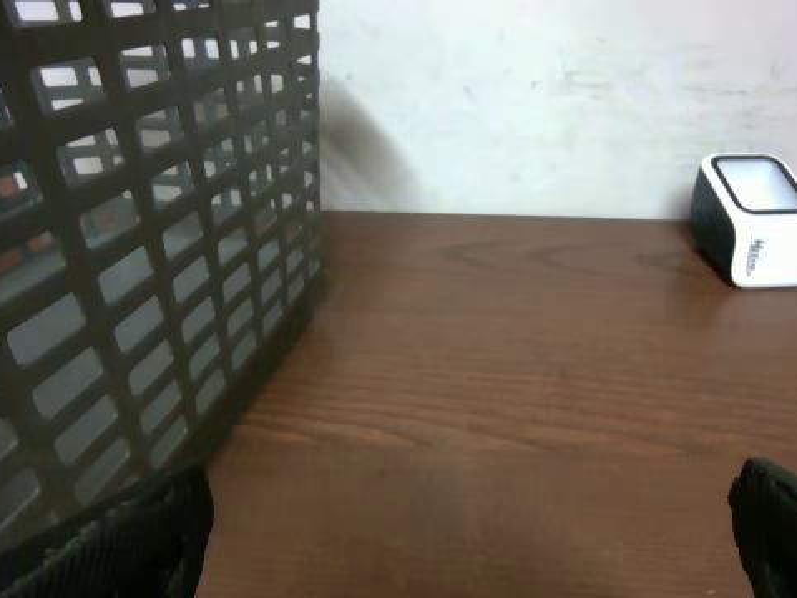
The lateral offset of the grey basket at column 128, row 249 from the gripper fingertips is 13 cm to the left.
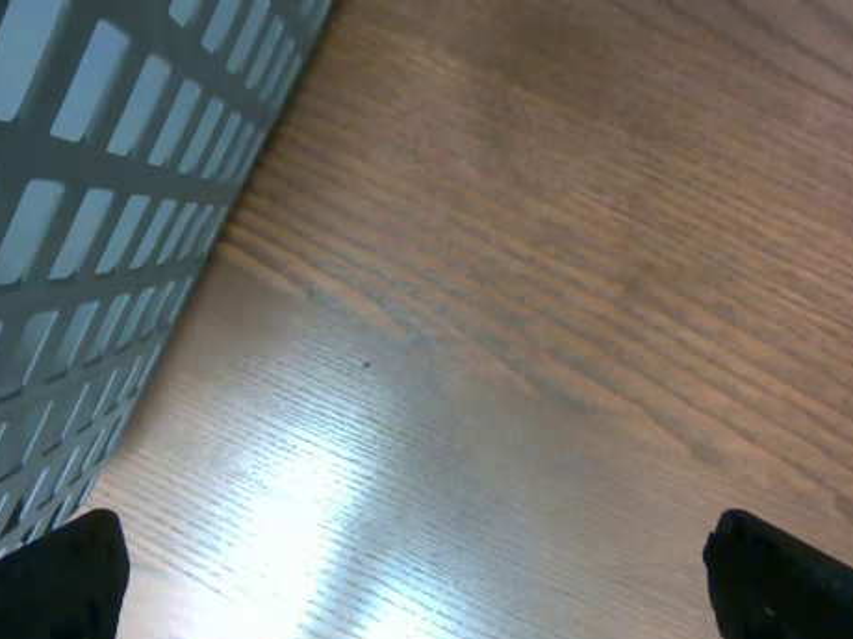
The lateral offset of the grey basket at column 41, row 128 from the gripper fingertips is 8 cm to the left.
